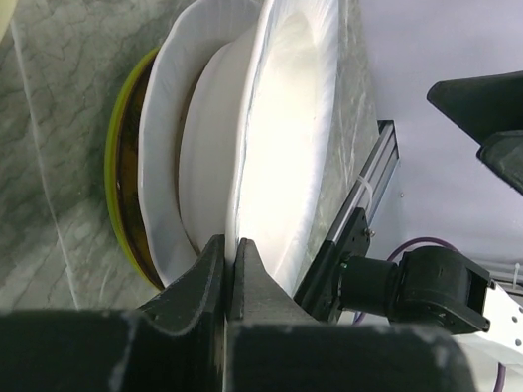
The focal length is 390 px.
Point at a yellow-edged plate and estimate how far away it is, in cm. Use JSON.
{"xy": [123, 158], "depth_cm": 18.9}
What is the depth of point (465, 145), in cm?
59.5
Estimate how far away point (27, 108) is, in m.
0.168
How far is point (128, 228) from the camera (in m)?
0.193
